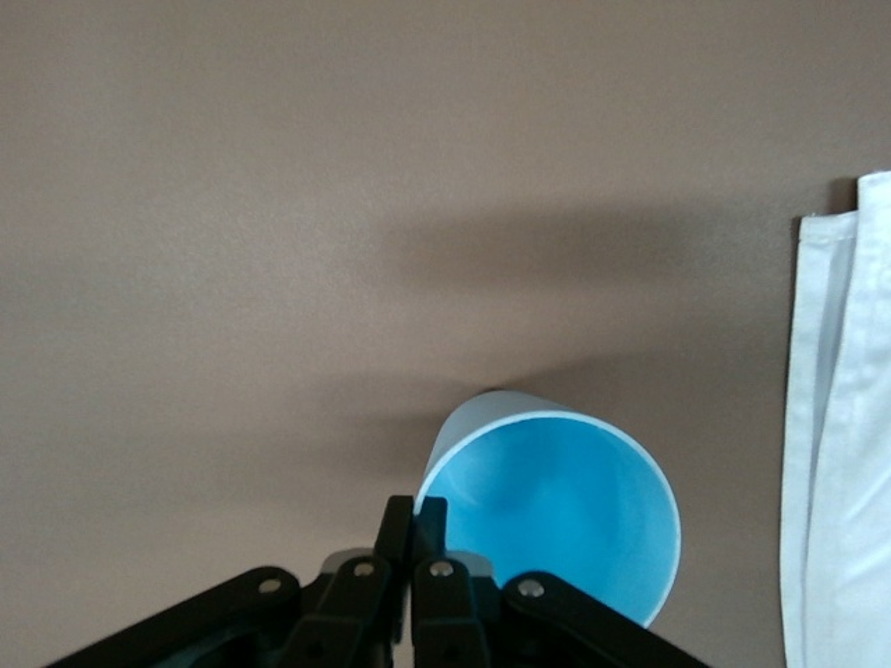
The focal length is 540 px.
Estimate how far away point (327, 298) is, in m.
0.230
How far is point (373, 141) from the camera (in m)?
0.219
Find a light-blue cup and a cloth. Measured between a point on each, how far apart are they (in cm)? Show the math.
Light-blue cup: pixel (552, 490), depth ~ 22.4 cm
Cloth: pixel (837, 458), depth ~ 23.1 cm
Gap in the image plane ~ 12.6 cm
Depth gap = 23.1 - 22.4 = 0.7 cm
Total distance = sqrt(gap in the image plane**2 + depth gap**2) = sqrt(12.6**2 + 0.7**2) = 12.6 cm
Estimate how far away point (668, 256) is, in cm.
22.3
